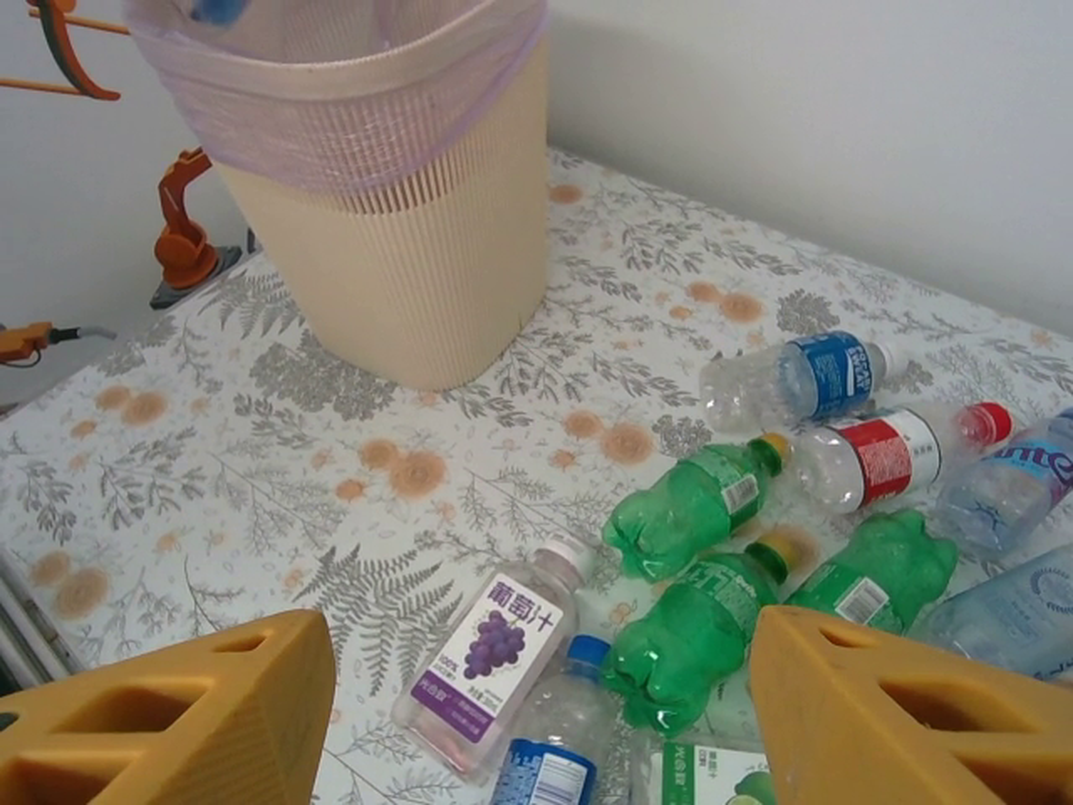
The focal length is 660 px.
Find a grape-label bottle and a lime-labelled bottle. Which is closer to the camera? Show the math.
Grape-label bottle: pixel (460, 705), depth ≈ 38.5 cm
Lime-labelled bottle: pixel (713, 490), depth ≈ 44.3 cm
Compare the depths: 38.5 < 44.3
Closer to the camera: grape-label bottle
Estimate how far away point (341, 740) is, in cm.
41.7
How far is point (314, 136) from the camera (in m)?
0.376
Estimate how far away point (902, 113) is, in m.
0.597
